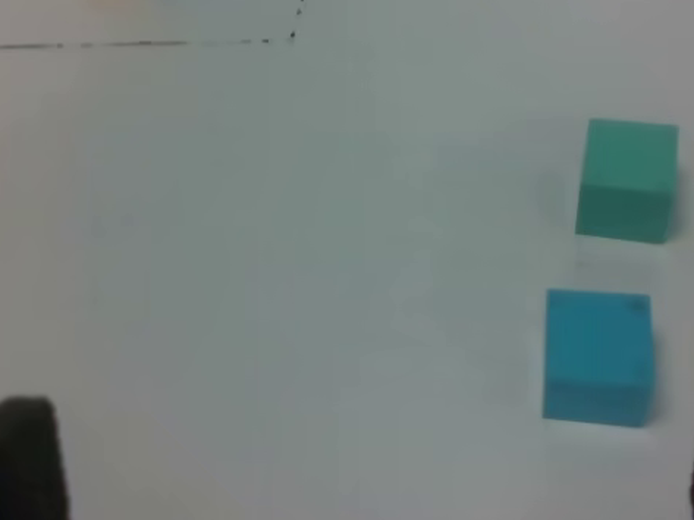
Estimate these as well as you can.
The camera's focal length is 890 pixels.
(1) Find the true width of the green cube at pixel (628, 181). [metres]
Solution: 0.041 meters
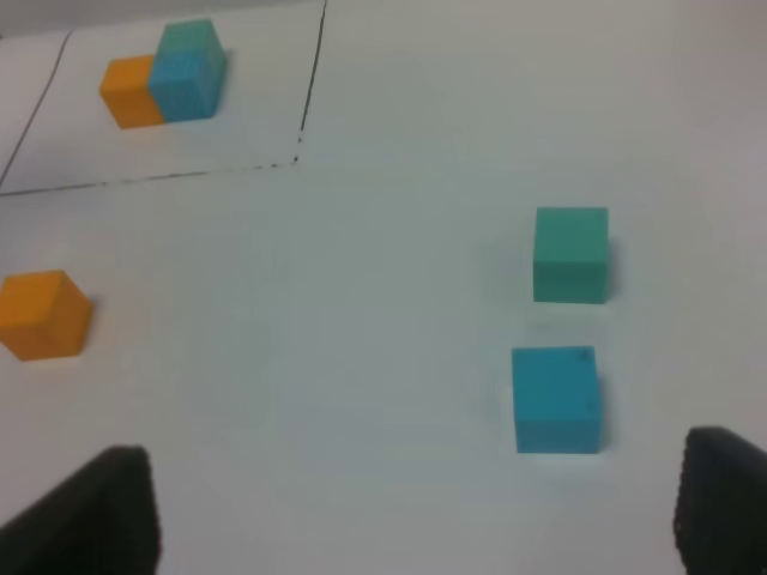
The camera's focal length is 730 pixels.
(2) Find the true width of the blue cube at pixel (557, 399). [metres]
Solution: 0.041 meters
